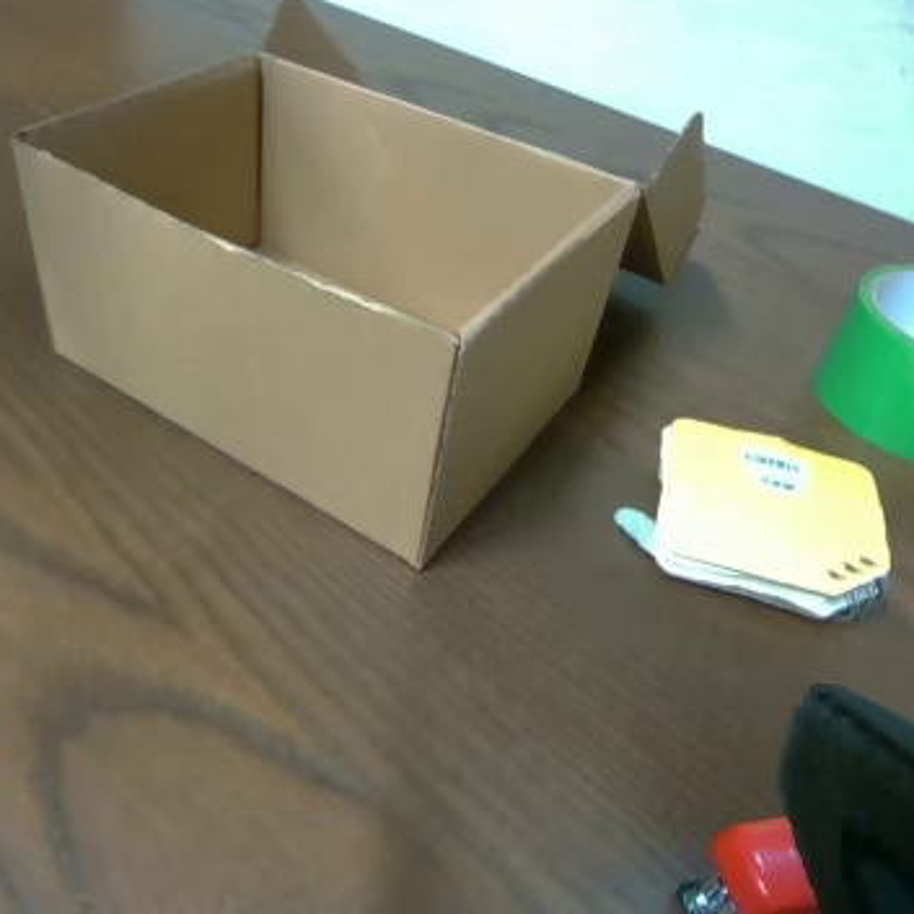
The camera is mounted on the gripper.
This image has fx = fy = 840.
The yellow notepad is fixed in place; which horizontal direction should the box at (381, 275) be shifted to reach it?
A: left
B: right
=> B
Is the width of the yellow notepad greater than 100 mm?
A: No
B: Yes
=> A
On the screen, to get to the box at (381, 275), which vertical direction does the yellow notepad need to take?
A: down
B: up
=> B
